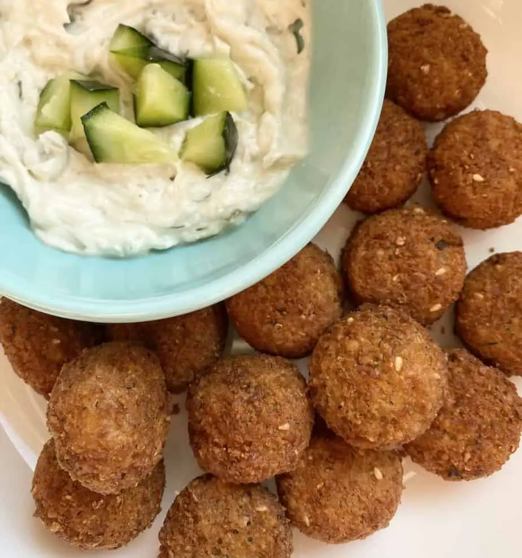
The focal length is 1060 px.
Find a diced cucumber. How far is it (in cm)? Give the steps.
Position in the image: (123, 139)
Opposite edges: (81, 119), (174, 161)
Apparent span = √((174 - 81)² + (161 - 119)²) = 102 px
Physical span ≈ 2.8 cm
Distance from the camera = focal length · physical span / apparent span = 1060 · 2.8 / 102 = 29.1 cm
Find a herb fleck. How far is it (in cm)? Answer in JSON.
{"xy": [298, 34], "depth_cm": 30.2}
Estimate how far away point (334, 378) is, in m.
0.312
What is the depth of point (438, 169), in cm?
33.3
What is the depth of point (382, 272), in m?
0.326
